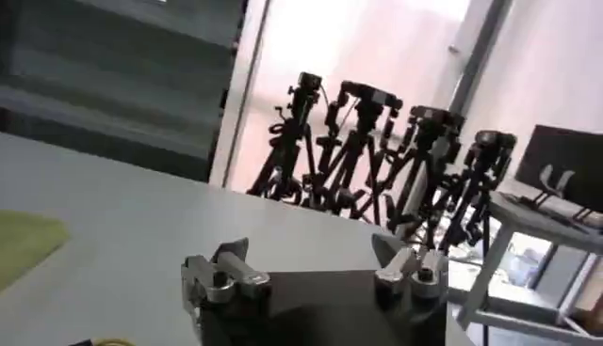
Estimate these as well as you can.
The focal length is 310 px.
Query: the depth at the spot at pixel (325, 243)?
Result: 18.1 inches
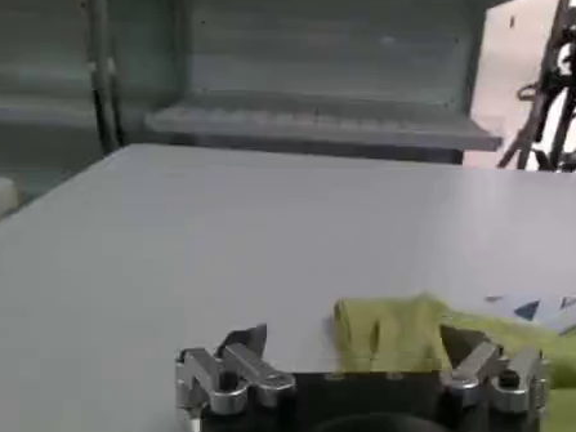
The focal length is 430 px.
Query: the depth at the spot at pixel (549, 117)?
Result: 47.5 inches
